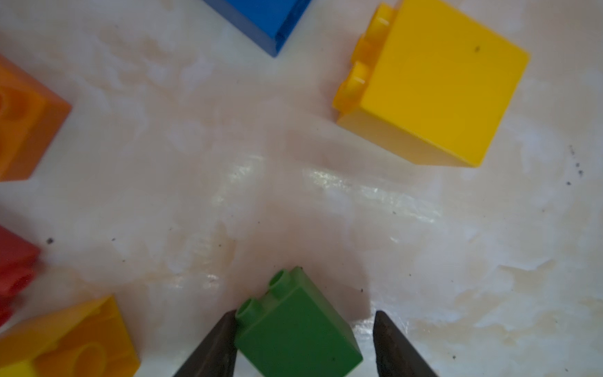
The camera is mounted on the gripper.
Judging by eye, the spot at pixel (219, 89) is 9 centimeters from the camera.
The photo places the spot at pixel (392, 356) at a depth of 7 centimeters.
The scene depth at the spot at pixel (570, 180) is 10 centimeters.
